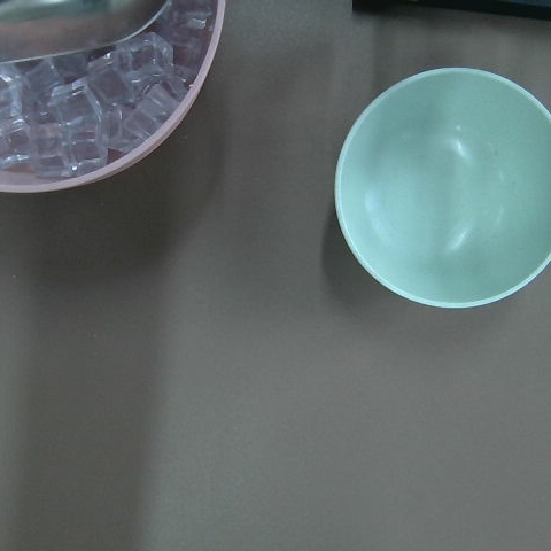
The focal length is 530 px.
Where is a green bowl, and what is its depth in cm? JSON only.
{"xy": [455, 192], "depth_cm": 34.8}
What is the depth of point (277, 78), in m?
0.35
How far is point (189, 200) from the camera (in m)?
0.35
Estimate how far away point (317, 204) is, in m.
0.35
